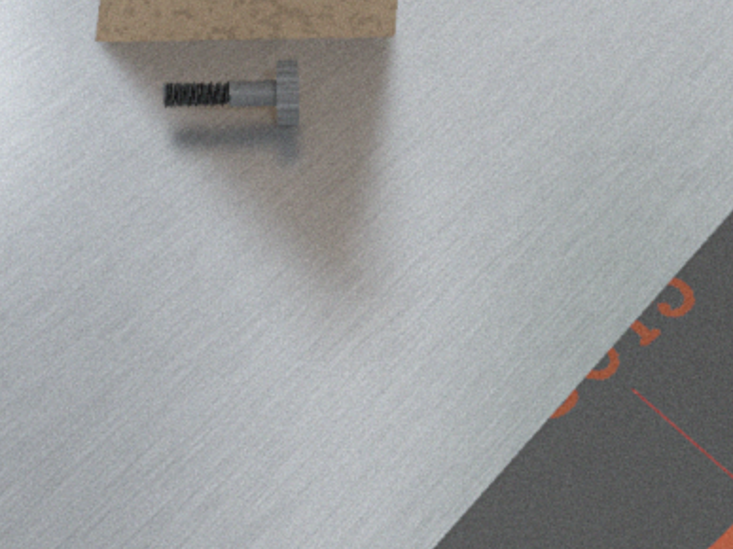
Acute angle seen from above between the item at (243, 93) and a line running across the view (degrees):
3
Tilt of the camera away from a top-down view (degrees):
35
